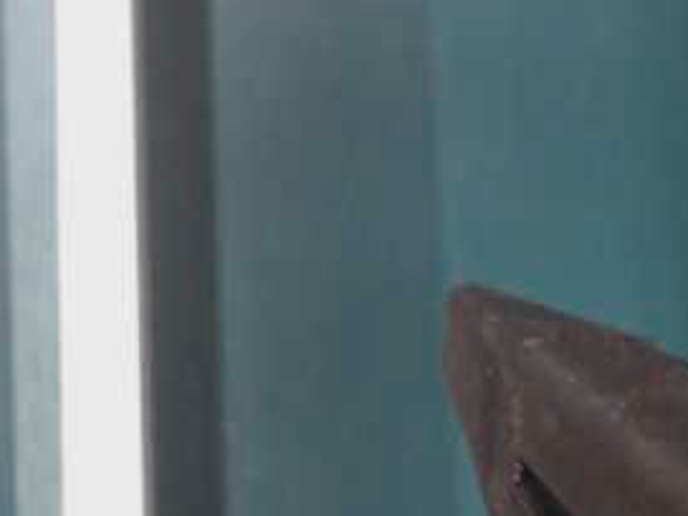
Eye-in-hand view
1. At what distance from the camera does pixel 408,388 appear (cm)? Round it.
Approx. 36 cm
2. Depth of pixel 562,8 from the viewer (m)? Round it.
Approx. 0.38 m
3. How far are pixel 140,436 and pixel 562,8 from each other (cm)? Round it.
Approx. 14 cm
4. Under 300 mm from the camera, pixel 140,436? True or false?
False
